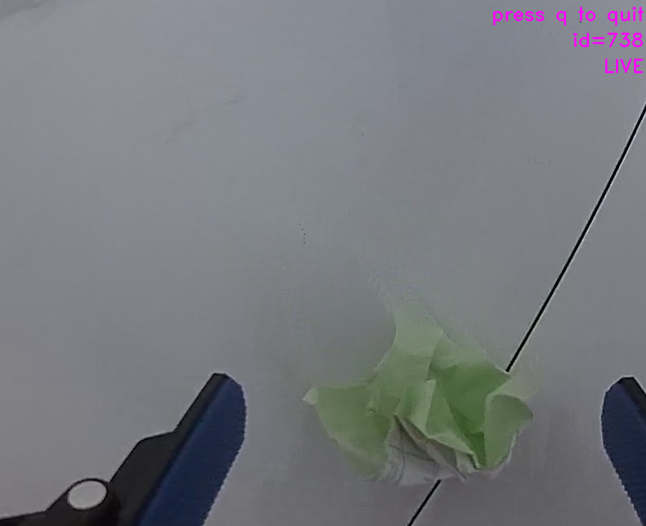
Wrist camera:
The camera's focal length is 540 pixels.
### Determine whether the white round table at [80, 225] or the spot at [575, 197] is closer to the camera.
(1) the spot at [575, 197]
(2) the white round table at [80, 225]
(1) the spot at [575, 197]

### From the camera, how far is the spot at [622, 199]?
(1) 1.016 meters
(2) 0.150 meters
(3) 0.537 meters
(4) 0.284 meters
(2) 0.150 meters

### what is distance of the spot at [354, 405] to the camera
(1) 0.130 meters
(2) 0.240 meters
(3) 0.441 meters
(1) 0.130 meters

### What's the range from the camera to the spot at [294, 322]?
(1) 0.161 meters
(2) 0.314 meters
(1) 0.161 meters

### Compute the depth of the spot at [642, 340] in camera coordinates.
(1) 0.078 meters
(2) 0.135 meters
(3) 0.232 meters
(2) 0.135 meters

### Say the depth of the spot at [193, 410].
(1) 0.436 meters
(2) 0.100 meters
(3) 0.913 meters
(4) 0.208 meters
(2) 0.100 meters

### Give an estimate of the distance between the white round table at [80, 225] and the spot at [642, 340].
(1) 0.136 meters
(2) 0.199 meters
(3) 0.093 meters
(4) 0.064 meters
(2) 0.199 meters

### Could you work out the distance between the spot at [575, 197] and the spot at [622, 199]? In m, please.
0.016 meters.

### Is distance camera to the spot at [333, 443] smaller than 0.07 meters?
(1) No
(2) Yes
(1) No

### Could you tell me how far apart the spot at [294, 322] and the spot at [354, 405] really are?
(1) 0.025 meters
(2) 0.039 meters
(2) 0.039 meters

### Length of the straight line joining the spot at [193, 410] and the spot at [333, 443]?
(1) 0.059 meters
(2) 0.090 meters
(1) 0.059 meters

